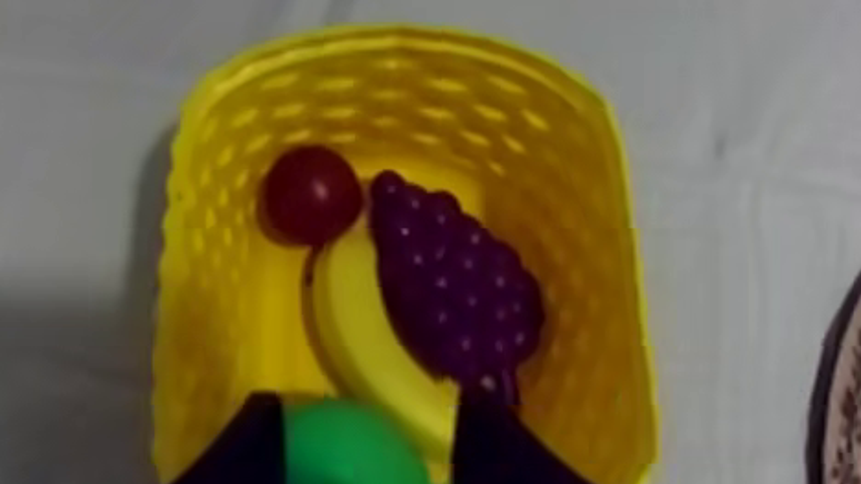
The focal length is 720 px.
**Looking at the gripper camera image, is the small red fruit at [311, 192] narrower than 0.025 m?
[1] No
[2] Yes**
[1] No

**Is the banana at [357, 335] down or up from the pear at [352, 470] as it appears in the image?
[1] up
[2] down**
[1] up

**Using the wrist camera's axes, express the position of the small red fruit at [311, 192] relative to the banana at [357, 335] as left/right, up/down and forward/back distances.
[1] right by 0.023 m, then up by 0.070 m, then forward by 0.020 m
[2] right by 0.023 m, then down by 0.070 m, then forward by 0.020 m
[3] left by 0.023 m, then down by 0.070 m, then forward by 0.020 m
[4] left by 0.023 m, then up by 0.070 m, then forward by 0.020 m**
[4] left by 0.023 m, then up by 0.070 m, then forward by 0.020 m

